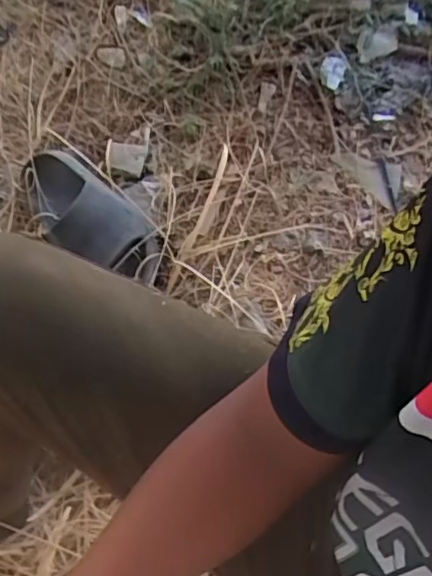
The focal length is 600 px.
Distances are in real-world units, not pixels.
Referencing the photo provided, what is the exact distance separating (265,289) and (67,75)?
0.463 metres

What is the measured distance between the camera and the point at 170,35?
35.90 inches

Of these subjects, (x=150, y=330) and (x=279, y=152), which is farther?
(x=279, y=152)

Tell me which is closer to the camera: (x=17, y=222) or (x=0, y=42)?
(x=17, y=222)

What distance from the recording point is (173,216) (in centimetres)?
87.8

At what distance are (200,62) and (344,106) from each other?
0.227 meters

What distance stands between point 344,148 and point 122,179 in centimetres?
32.5

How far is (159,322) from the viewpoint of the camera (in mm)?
428

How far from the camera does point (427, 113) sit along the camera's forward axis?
2.906 ft

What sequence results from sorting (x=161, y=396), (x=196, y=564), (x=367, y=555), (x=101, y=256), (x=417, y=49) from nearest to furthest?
(x=367, y=555) < (x=196, y=564) < (x=161, y=396) < (x=101, y=256) < (x=417, y=49)

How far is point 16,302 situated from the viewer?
1.337 feet

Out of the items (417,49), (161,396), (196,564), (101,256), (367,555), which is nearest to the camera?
(367,555)

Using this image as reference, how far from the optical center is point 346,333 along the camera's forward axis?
0.303 m

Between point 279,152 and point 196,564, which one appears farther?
point 279,152

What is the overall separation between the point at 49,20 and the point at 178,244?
428mm

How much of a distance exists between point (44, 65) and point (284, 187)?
16.71 inches

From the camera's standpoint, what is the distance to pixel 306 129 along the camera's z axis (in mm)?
908

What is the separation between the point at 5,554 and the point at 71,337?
1.532 ft

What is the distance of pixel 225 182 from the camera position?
884mm

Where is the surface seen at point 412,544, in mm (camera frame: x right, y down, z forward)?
(104, 136, 313)

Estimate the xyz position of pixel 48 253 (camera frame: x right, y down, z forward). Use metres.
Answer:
(-0.121, -0.025, 0.431)

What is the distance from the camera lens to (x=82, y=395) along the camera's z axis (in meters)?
0.415

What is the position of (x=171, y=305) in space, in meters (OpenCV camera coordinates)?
(-0.034, 0.014, 0.452)
